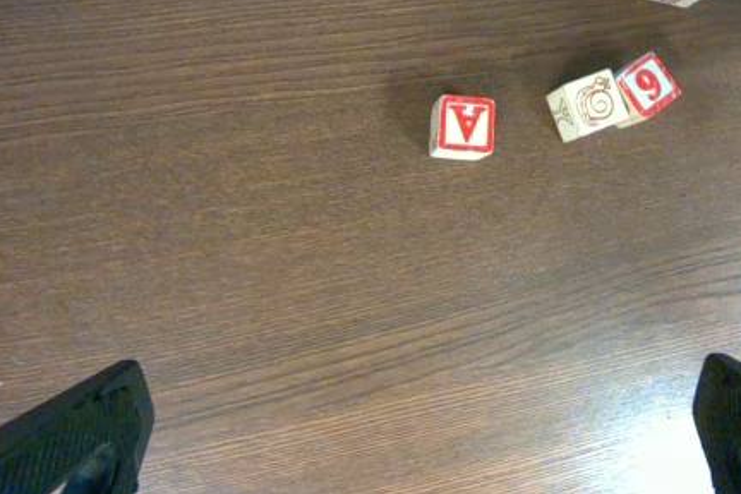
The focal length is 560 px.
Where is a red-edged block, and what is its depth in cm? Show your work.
Pixel: (649, 86)
Edge pixels: (624, 70), (654, 114)
Apparent size = √((654 − 624)² + (114 − 70)²) = 53 px
Real size ≈ 3.0 cm
Depth = focal length × real size / apparent size = 560 × 3.0 / 53 = 31.7 cm
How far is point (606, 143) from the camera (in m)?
0.340
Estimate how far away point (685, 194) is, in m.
0.345
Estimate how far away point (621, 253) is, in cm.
33.7
